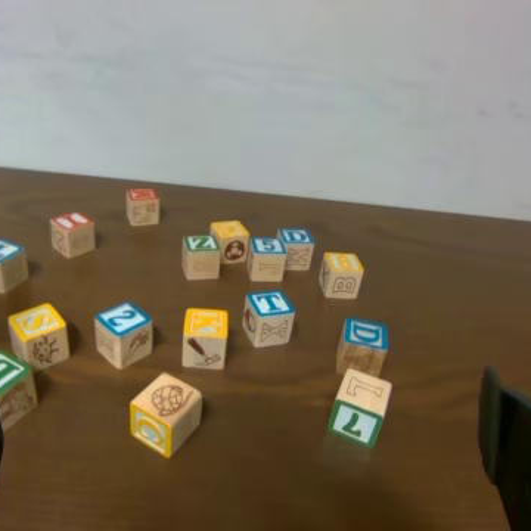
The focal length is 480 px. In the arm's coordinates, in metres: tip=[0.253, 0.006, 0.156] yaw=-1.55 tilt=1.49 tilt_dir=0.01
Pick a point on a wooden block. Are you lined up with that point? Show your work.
Wooden block: pixel (167, 404)
Spot straight below the gripper: below the image
Offset right in the image ≈ -0.030 m
Offset up in the image ≈ 0.132 m
Image right, in the arm's axes = (cos(yaw), sin(yaw)) = (cos(-1.55), sin(-1.55)) = (0.021, -1.000)
Image up, in the arm's axes = (-sin(yaw), cos(yaw)) = (1.000, 0.021)
Move = offset right × image right + offset up × image up = -0.030 × (0.021, -1.000) + 0.132 × (1.000, 0.021) = (0.131, 0.033) m
Goal = tip + move = (0.253, 0.006) + (0.131, 0.033) = (0.384, 0.039) m
Distance to move = √(0.131² + 0.033²) = 0.135 m
Lined up (within 0.02 m)? 0.135 ≥ 0.02, so no
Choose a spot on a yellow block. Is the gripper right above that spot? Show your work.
Yellow block: pixel (205, 322)
Spot straight below the gripper: below the image
Offset right in the image ≈ -0.013 m
Offset up in the image ≈ 0.207 m
Image right, in the arm's axes = (cos(yaw), sin(yaw)) = (cos(-1.55), sin(-1.55)) = (0.021, -1.000)
Image up, in the arm's axes = (-sin(yaw), cos(yaw)) = (1.000, 0.021)
Move = offset right × image right + offset up × image up = -0.013 × (0.021, -1.000) + 0.207 × (1.000, 0.021) = (0.207, 0.017) m
Goal = tip + move = (0.253, 0.006) + (0.207, 0.017) = (0.460, 0.023) m
Distance to move = √(0.207² + 0.017²) = 0.208 m
Lined up (within 0.02 m)? 0.208 ≥ 0.02, so no
